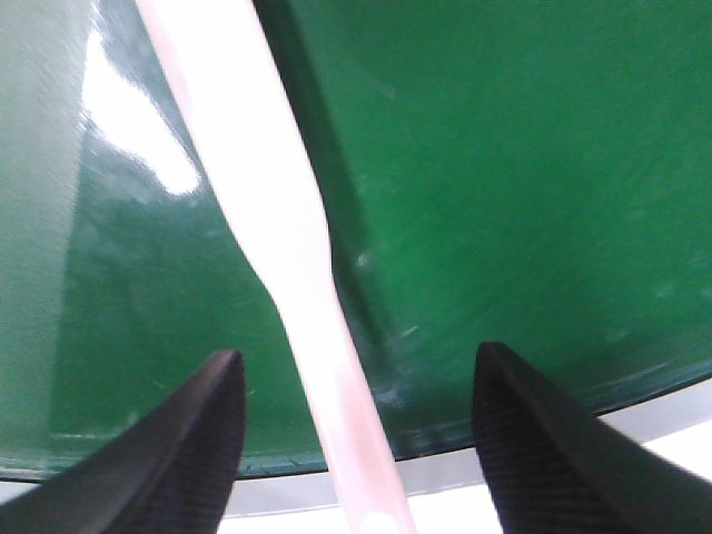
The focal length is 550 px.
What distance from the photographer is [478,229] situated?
279mm

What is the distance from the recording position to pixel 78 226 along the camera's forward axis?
10.29 inches

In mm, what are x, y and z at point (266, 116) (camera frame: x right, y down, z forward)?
(-34, -50, 207)

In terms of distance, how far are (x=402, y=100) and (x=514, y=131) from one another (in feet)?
0.187

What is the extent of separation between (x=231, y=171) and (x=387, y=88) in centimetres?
9.6

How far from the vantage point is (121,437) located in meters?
0.081

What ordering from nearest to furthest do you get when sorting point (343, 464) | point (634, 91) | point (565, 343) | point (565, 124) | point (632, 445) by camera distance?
point (632, 445), point (343, 464), point (634, 91), point (565, 124), point (565, 343)

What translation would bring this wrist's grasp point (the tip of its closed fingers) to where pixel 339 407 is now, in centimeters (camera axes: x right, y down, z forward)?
(-0.7, 3.0, 8.8)

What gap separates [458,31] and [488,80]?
0.034 m

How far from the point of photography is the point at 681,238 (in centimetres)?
28.1

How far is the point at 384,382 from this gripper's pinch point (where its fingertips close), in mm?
169

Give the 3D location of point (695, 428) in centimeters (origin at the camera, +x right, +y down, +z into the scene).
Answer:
(15.7, 8.3, 25.8)

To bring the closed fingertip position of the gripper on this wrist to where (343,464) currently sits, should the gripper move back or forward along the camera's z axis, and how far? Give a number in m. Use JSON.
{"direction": "forward", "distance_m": 0.090}

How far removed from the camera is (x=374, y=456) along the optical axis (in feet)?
0.693

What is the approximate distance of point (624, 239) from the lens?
28.1cm

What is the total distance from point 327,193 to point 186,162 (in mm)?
67

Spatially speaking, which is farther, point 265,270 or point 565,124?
point 565,124

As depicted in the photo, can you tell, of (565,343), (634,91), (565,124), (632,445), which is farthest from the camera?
(565,343)

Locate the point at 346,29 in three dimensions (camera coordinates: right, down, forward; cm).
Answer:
(-0.5, -10.3, 25.8)

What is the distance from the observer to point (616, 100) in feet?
0.819

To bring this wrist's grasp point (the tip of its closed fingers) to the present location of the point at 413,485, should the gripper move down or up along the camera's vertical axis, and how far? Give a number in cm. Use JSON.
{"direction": "down", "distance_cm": 7.8}

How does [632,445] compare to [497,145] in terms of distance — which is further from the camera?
[497,145]

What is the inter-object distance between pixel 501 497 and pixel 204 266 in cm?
19.7

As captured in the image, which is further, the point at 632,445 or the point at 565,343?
the point at 565,343

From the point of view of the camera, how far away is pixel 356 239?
275mm

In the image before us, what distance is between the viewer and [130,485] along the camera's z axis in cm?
7.3

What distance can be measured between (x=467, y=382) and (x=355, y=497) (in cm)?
10.1
